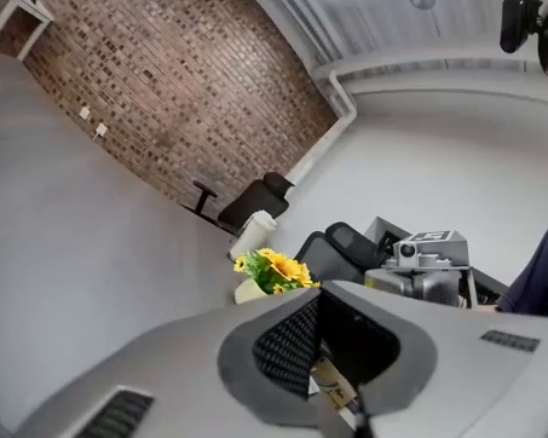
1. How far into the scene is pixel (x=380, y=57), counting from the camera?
91.1 centimeters
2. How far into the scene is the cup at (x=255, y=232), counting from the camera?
59.2 centimeters
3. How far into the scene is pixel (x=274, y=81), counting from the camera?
163.3 centimeters
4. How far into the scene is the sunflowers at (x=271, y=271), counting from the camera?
42.7 centimeters
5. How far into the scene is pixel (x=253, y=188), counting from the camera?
160.9 centimeters
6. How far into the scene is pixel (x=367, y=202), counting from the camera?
131.7 centimeters
